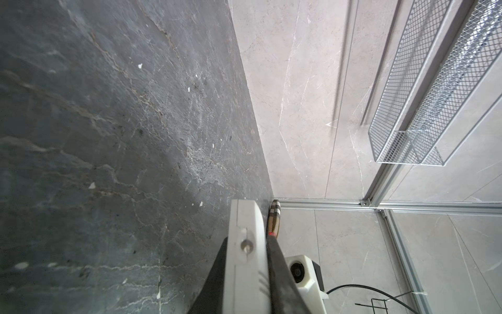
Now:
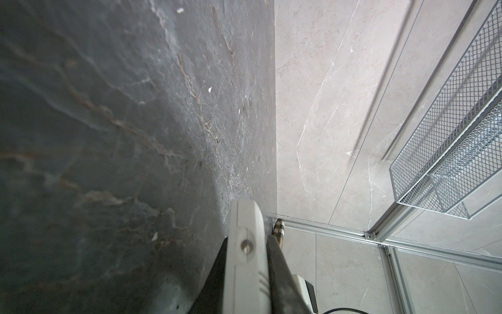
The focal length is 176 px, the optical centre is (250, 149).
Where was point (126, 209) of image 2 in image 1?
[51, 156]
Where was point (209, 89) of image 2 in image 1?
[140, 66]
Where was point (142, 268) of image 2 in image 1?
[81, 209]
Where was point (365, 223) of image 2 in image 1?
[358, 191]
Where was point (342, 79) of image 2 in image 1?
[306, 51]
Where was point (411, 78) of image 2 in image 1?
[370, 39]
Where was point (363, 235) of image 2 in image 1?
[359, 203]
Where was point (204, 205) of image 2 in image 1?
[154, 170]
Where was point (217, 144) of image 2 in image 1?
[161, 116]
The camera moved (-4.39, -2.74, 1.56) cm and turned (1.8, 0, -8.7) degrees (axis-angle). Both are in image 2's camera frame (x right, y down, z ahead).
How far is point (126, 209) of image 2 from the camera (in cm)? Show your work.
Same point in image 1: (51, 156)
Lens distortion: small
With the camera's turn undone = (51, 156) rotated by (-1.8, 0, 8.7) degrees = (52, 131)
Parallax in y = 131 - 209 = -78 px
Pixels from centre = 131 - 149 = -18 px
Depth = (focal length * move down - pixels from centre * move ahead) / parallax = (176 * (-2.74) - (-18) * 1.56) / (-78) = (-482.24 - (-28.08)) / (-78) = -454.16 / (-78) = 5.8 cm
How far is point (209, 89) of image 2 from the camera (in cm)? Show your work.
Same point in image 1: (140, 66)
Lens distortion: small, but non-square pixels can throw off triangulation
Estimated depth ~ 11.1 cm
